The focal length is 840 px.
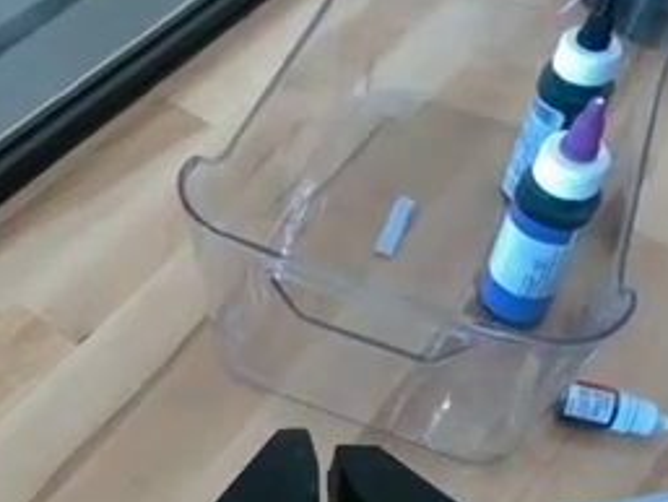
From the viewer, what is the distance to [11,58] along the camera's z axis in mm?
1933

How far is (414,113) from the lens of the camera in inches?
21.57

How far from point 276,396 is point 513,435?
10.7 centimetres

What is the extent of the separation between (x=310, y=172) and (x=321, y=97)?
0.070 metres

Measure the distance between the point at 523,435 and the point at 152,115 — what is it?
288mm

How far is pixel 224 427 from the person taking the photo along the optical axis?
370mm

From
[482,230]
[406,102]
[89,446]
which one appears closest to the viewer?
[89,446]

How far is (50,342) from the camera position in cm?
39.0

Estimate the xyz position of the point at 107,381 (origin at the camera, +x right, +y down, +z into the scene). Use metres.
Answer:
(-0.105, 0.060, 0.379)

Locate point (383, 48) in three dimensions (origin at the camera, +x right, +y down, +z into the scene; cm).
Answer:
(3.1, -13.6, 58.9)

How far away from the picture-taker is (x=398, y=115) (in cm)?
54.7

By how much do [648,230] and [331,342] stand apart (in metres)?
0.238

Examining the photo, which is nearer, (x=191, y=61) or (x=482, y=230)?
(x=482, y=230)

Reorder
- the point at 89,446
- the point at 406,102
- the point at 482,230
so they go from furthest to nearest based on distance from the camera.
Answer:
the point at 406,102, the point at 482,230, the point at 89,446

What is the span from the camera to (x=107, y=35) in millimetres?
2028

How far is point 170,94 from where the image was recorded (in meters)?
0.529

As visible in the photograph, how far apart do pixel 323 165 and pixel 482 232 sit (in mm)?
101

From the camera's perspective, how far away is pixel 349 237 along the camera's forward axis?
469mm

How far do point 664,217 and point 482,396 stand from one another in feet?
0.713

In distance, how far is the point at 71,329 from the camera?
39.7 centimetres

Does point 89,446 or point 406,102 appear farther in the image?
point 406,102

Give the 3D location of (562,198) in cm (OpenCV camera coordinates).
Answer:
(9.4, -2.1, 36.4)
